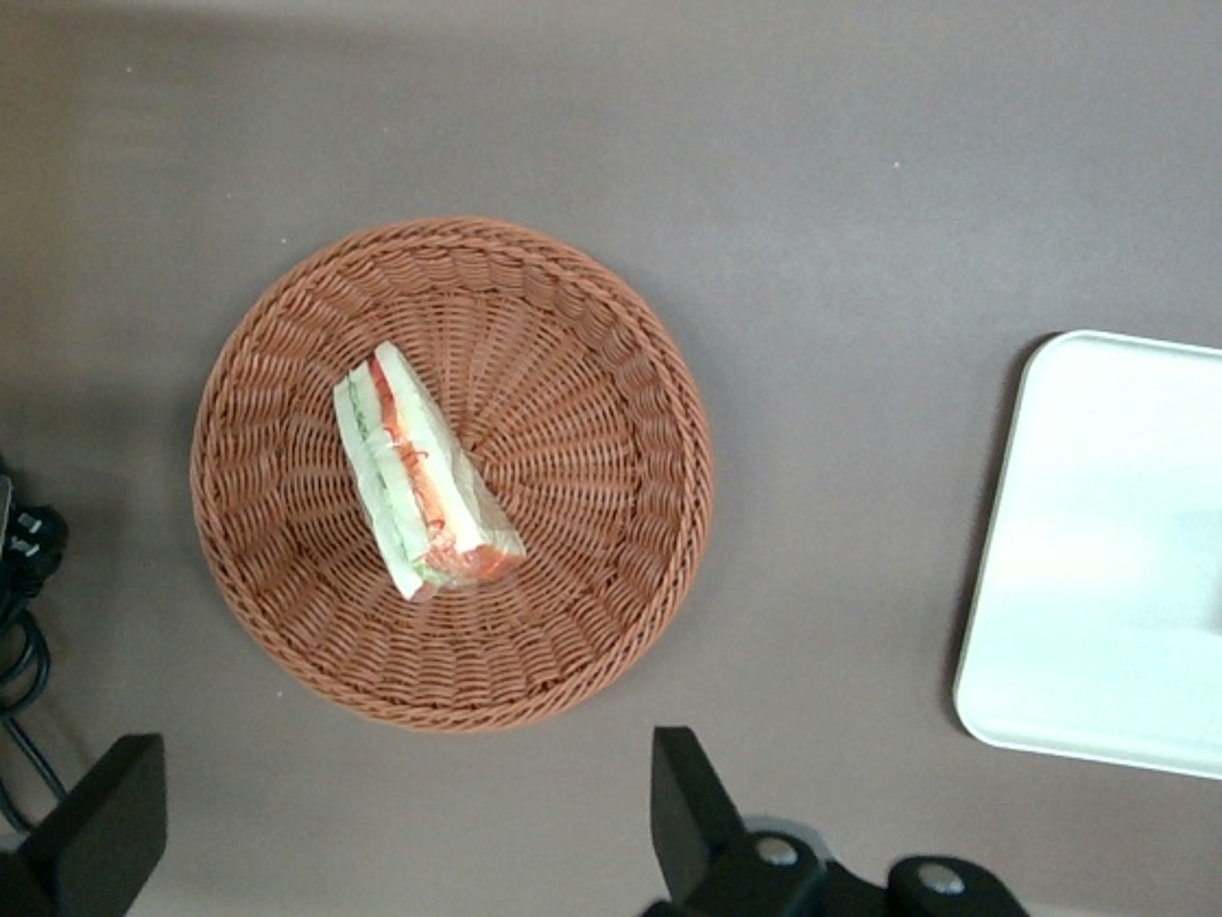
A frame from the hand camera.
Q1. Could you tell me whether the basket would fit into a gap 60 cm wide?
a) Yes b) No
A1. a

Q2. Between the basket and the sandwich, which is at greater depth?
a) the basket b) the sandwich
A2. a

